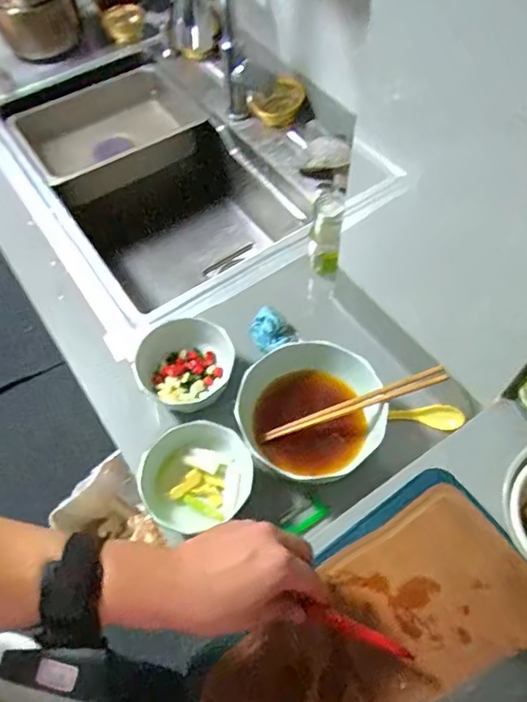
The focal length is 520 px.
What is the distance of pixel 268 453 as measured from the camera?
641mm

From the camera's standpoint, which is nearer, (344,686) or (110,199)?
(344,686)

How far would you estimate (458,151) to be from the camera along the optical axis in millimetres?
1068

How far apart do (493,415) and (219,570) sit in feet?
1.168

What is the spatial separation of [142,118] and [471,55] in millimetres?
714

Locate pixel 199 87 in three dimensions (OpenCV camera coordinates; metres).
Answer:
(-0.141, -0.581, 1.154)

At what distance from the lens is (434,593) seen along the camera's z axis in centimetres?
45.9

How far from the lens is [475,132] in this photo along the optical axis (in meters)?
1.037

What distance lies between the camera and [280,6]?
2.998 feet

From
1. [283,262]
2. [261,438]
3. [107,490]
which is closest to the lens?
[261,438]

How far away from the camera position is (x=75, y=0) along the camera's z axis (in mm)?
1084

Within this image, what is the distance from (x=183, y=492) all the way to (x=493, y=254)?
91.8cm

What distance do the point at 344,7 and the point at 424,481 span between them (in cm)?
69.5

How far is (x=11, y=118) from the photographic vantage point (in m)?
1.098

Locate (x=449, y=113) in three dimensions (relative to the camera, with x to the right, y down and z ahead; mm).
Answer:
(361, -462, 1014)

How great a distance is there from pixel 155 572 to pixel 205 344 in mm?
392

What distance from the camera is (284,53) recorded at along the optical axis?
95.6 cm

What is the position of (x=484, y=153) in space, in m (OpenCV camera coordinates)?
(0.450, -0.403, 1.064)

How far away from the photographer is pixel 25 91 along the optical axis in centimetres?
105.5

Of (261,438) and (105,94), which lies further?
(105,94)

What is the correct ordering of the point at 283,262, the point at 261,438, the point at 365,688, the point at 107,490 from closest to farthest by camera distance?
the point at 365,688 → the point at 261,438 → the point at 107,490 → the point at 283,262

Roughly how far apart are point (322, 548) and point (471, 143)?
90.7cm

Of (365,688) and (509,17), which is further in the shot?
(509,17)
